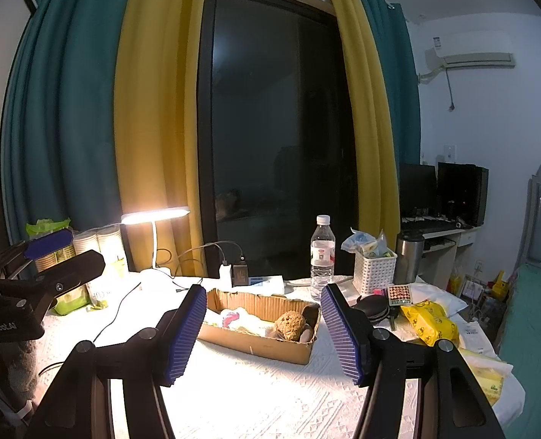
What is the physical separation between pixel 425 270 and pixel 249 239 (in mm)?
1326

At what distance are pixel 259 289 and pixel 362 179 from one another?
2.463 feet

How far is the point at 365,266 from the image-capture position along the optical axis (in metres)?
0.571

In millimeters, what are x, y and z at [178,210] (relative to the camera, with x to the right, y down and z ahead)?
(-202, -20, 485)

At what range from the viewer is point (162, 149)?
2.315 feet

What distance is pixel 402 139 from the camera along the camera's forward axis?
139.8 centimetres

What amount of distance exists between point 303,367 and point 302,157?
94.9 cm

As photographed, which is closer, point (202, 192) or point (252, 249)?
point (202, 192)

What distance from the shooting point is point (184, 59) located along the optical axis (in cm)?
66.0

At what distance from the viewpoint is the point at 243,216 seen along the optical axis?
1.067 meters

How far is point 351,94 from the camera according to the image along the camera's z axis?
1001 millimetres

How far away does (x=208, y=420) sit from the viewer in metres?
0.246

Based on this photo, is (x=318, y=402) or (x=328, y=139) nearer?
(x=318, y=402)

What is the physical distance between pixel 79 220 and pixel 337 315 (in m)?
0.890

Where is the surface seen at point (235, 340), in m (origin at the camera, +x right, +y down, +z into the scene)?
(-0.065, 0.227, 0.396)

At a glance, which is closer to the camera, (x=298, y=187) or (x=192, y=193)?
(x=192, y=193)

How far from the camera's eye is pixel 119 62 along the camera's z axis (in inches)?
21.39

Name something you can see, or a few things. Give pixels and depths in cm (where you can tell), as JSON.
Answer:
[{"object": "cardboard tray", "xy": [259, 342], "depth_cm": 37.8}, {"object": "water bottle", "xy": [322, 257]}, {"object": "desk lamp", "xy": [154, 217], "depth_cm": 45.9}, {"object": "dark round pouch", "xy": [375, 307], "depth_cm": 46.4}, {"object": "yellow packet", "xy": [430, 321], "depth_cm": 36.7}, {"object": "white basket", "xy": [375, 272], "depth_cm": 56.6}]
